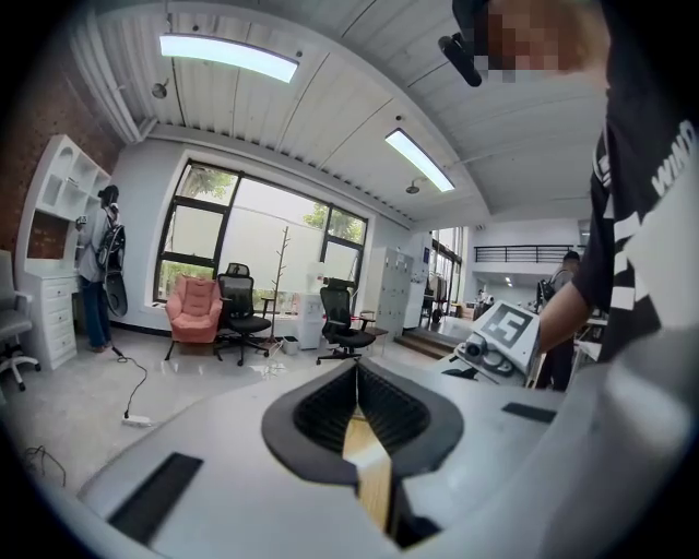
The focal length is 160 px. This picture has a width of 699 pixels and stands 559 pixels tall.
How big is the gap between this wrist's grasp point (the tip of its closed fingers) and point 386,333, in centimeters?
250.9

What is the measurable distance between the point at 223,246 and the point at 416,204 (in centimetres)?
365.5

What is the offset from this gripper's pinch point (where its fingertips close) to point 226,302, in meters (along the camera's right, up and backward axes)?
(-1.407, -0.223, -1.453)

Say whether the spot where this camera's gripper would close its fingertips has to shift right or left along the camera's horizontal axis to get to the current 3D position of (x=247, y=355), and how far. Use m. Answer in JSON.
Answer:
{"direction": "left", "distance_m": 1.327}

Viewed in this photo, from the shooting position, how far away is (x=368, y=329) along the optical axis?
2443 millimetres

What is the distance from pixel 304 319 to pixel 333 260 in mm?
1420

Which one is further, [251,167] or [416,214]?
[416,214]

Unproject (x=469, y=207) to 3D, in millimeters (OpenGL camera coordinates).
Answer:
(2349, 1419, -2761)

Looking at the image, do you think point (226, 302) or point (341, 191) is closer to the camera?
point (226, 302)

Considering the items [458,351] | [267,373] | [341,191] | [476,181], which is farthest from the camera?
[341,191]

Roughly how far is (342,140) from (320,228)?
161.6cm

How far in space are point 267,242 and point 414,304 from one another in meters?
3.265

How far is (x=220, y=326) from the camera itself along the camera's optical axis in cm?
173.9

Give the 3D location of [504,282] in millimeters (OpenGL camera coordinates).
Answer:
(4420, -116, -3797)

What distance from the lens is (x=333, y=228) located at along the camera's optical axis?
3.220 m

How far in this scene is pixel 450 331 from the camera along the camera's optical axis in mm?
3622

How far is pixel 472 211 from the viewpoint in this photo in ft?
8.978

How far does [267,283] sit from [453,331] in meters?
4.261

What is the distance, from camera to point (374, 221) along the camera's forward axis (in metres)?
3.416

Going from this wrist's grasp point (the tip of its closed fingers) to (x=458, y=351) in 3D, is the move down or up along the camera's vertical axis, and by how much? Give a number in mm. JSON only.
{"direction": "down", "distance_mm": 52}

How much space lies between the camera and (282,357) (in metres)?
1.926

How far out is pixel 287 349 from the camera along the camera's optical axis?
2055 millimetres

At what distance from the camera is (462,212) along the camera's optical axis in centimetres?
291.4

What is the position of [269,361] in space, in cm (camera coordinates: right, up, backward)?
(-101.2, -102.2, -175.5)

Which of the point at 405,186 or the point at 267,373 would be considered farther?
the point at 405,186

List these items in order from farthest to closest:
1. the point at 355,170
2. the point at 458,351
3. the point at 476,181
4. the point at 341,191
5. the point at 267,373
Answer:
the point at 341,191 > the point at 355,170 > the point at 476,181 > the point at 267,373 > the point at 458,351

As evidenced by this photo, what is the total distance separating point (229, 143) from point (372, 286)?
11.110ft
